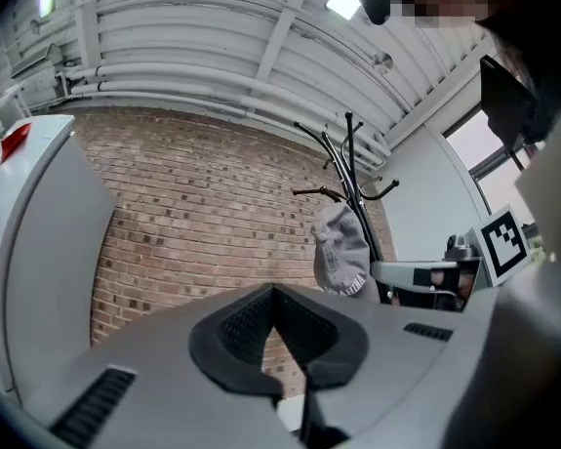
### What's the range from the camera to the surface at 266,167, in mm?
The camera is separated from the surface at 266,167 by 1157 mm.

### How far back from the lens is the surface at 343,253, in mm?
From where the picture was taken, the surface at 343,253 is about 285 mm away.

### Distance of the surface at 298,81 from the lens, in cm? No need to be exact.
The surface at 298,81 sits 111 cm from the camera.

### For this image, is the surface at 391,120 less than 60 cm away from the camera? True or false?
false

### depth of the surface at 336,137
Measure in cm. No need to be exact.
The distance from the camera to the surface at 336,137 is 137 cm.

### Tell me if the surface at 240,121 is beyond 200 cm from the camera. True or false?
false

